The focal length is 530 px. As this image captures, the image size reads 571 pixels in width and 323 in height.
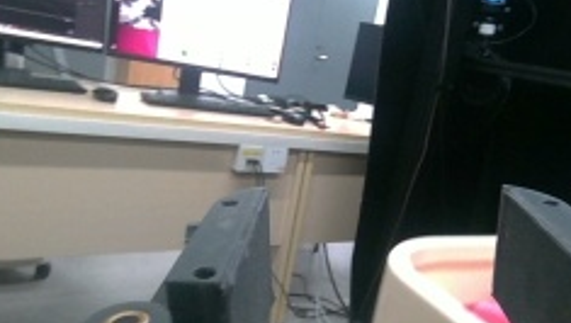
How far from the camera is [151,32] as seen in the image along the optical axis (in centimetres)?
174.5

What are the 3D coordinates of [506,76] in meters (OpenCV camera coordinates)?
(0.604, -0.232, 1.411)

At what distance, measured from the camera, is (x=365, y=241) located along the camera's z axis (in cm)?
162.8

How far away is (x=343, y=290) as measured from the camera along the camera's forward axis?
203.0 centimetres

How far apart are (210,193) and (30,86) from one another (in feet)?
1.85

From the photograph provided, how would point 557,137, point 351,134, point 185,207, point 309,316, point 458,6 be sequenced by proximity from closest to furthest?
point 557,137, point 458,6, point 185,207, point 351,134, point 309,316

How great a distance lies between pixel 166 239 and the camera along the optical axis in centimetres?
157.3

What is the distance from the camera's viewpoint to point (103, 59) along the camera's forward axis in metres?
2.09

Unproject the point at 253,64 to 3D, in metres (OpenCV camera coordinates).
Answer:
(-0.106, -0.340, 1.909)

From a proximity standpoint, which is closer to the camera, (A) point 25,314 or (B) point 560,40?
(B) point 560,40

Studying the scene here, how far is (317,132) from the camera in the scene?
5.687ft

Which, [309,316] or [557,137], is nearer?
[557,137]

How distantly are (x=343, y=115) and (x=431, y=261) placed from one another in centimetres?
196.4

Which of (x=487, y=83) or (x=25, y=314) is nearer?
(x=487, y=83)

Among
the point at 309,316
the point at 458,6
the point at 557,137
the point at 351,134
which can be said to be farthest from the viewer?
the point at 309,316

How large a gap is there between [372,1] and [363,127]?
135.97 inches

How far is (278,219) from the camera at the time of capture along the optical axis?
173.0cm

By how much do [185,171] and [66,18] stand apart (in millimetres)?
581

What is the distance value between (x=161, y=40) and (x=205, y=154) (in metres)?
0.46

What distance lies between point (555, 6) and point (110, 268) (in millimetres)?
1751

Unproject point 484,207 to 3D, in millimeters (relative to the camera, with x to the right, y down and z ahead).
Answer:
(594, 137, 1522)

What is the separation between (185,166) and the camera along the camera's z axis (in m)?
1.54

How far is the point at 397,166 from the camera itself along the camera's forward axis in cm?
154.3
